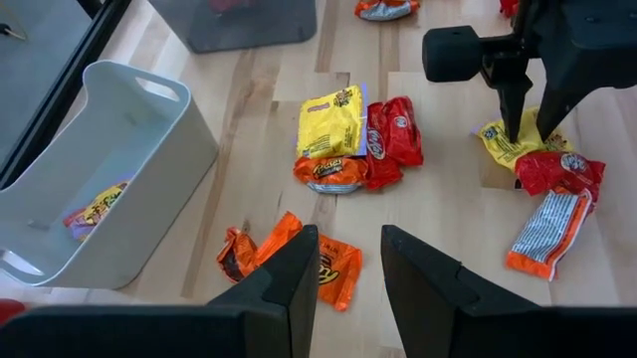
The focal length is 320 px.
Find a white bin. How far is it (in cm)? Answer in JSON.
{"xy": [101, 169], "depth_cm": 35.8}
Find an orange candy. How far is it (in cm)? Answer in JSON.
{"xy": [339, 271], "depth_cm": 26.6}
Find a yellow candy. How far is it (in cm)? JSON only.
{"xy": [95, 210], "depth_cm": 31.6}
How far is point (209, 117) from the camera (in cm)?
37.5
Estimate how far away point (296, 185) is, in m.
0.321
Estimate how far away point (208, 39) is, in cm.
40.4
